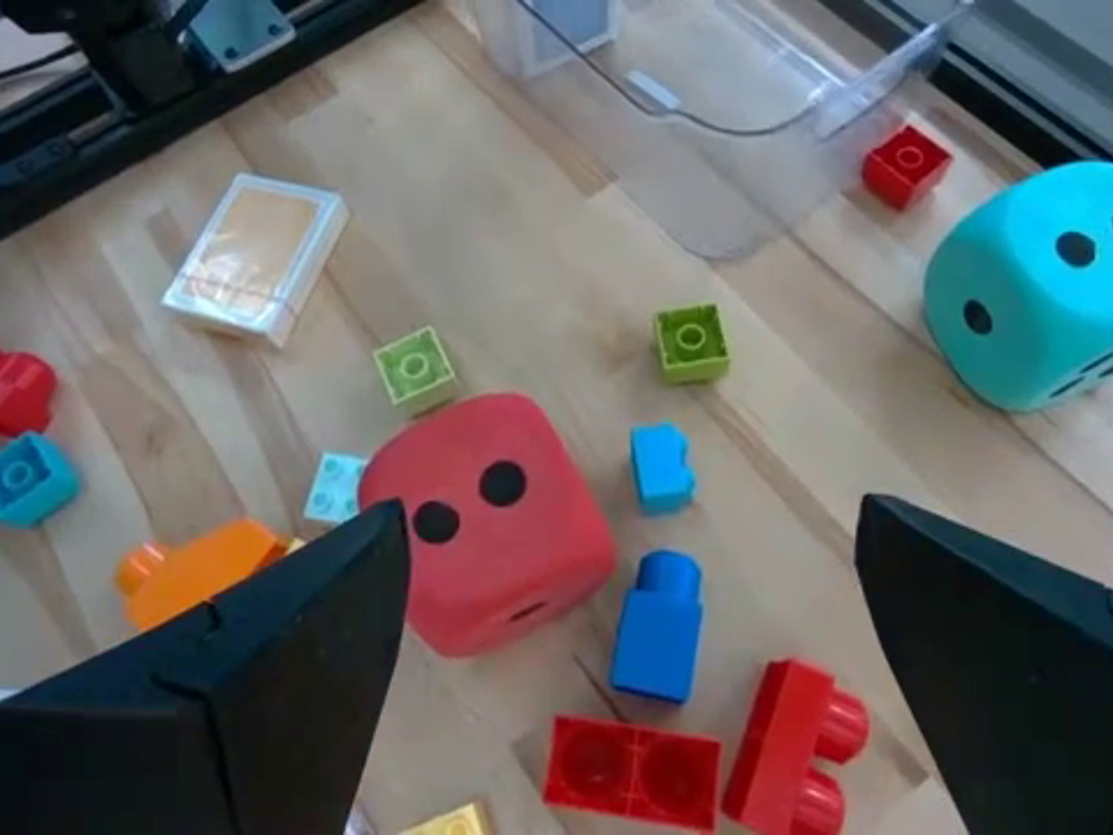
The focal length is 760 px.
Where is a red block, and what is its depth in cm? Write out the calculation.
Location: (634, 773)
Edges: (551, 759), (714, 785)
Span in the image = √((714 − 551)² + (785 − 759)²) = 165 px
Real span ≈ 6.0 cm
Distance = focal length × real span ÷ span in the image = 760 × 6.0 ÷ 165 = 27.6 cm
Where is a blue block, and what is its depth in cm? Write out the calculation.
Location: (655, 662)
Edges: (647, 695), (673, 553)
Span in the image = √((673 − 647)² + (695 − 553)²) = 144 px
Real span ≈ 5.8 cm
Distance = focal length × real span ÷ span in the image = 760 × 5.8 ÷ 144 = 30.6 cm
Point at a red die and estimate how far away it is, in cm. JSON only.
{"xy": [508, 532], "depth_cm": 27.1}
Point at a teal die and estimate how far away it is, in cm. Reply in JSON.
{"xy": [1072, 277], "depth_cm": 29.6}
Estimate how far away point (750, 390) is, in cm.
37.3
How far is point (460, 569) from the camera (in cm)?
26.7
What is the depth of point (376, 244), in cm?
42.5
